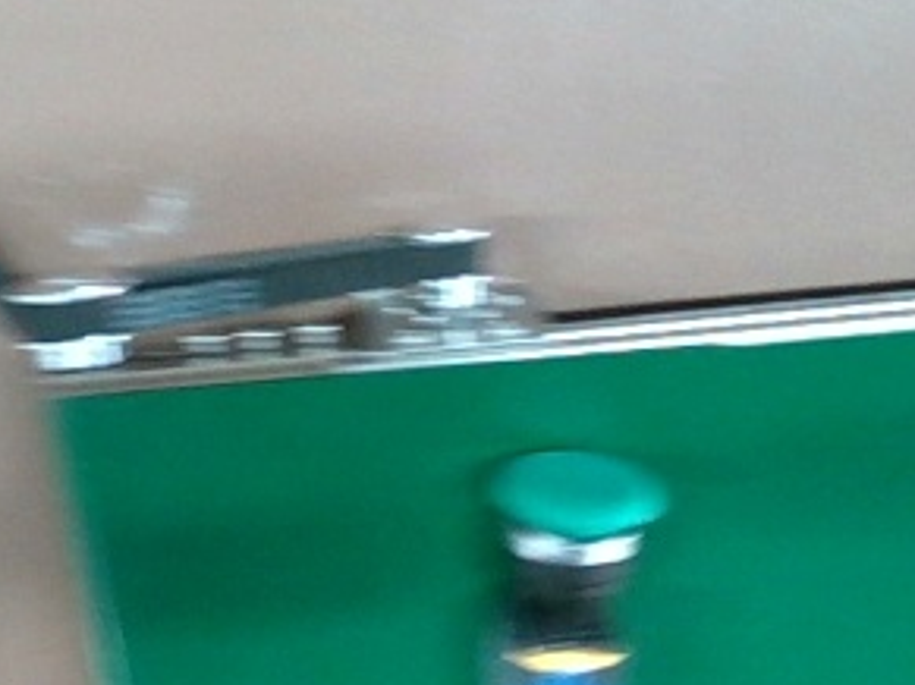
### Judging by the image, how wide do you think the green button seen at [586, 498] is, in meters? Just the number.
0.023

